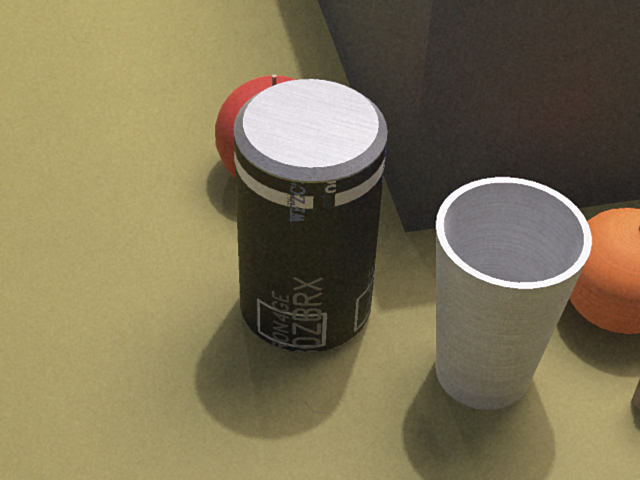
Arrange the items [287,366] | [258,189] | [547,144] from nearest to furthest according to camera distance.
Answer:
[258,189] < [287,366] < [547,144]

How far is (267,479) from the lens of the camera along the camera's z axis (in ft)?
1.624

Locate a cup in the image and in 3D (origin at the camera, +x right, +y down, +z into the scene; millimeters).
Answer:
(496, 313), at (73, 30, 463)

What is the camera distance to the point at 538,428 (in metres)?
0.518

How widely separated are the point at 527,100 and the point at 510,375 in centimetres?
14.1

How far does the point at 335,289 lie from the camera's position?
50.9 centimetres

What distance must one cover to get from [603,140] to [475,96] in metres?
0.086

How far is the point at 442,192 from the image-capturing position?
0.587 m

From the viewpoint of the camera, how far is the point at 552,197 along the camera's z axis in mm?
486

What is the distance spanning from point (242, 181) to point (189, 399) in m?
0.113

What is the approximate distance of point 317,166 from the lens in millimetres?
457

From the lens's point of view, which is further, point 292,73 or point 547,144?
point 292,73

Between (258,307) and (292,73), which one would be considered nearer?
(258,307)

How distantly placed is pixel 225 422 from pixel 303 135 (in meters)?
0.141

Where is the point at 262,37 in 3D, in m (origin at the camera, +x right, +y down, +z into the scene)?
(-0.037, -0.131, 0.721)

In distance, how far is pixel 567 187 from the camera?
0.605 m

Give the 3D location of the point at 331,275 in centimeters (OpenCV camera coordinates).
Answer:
(0.5, 1.6, 50.1)

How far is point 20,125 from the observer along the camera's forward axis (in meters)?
0.655
